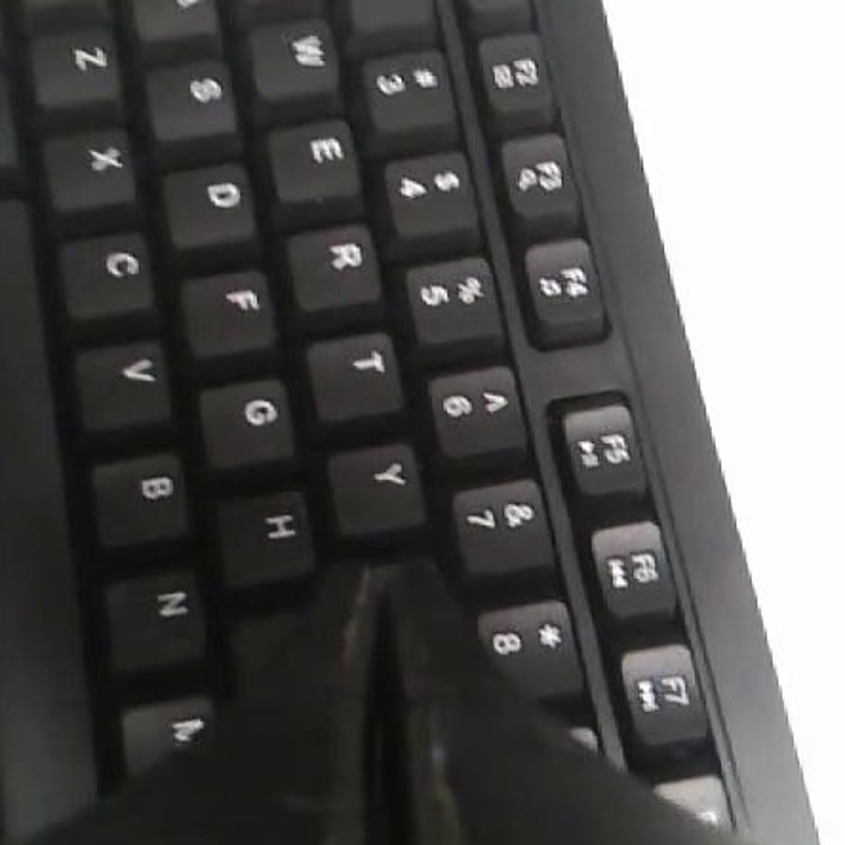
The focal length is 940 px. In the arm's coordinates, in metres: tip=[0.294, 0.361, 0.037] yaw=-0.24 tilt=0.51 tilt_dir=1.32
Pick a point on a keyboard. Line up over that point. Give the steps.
Keyboard: pixel (238, 295)
Where the gripper would land: (374, 662)
Gap right in the picture ≈ -0.024 m
Gap up in the picture ≈ 0.059 m
Picture right, in the arm's axes = (cos(yaw), sin(yaw)) = (cos(-0.24), sin(-0.24)) = (0.971, -0.238)
Picture up, in the arm's axes = (-sin(yaw), cos(yaw)) = (0.238, 0.971)
Move = gap right · picture right + gap up · picture up = -0.024 · (0.971, -0.238) + 0.059 · (0.238, 0.971) = (-0.009, 0.063) m
New position = tip + move = (0.294, 0.361) + (-0.009, 0.063) = (0.285, 0.424) m
Distance to move = √((-0.009)² + 0.063²) = 0.064 m
Lined up to begin with (within 0.02 m)? 0.064 ≥ 0.02, so no
